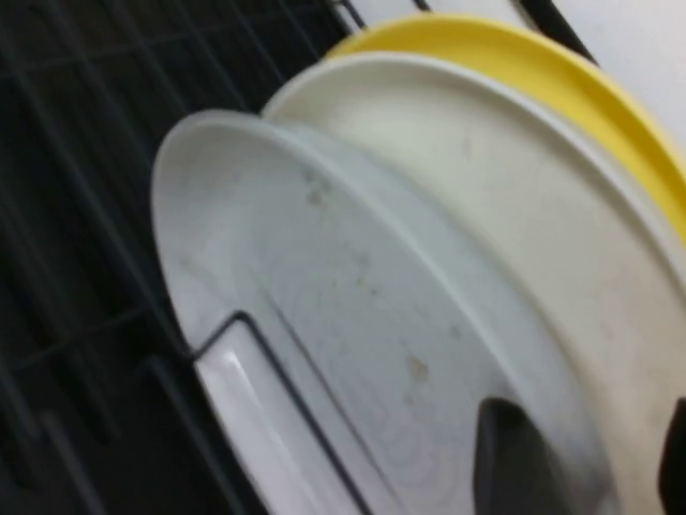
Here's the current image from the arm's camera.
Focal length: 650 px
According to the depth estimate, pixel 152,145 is 12.5 in from the camera.
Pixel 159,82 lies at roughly 13.0 in from the camera.
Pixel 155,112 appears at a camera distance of 12.8 in.
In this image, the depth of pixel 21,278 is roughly 10.6 in.
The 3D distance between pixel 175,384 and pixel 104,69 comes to 6.4 in.
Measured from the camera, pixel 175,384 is 10.8 in away.
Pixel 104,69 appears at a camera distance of 12.7 in.
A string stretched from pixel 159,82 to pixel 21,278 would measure 4.8 in.
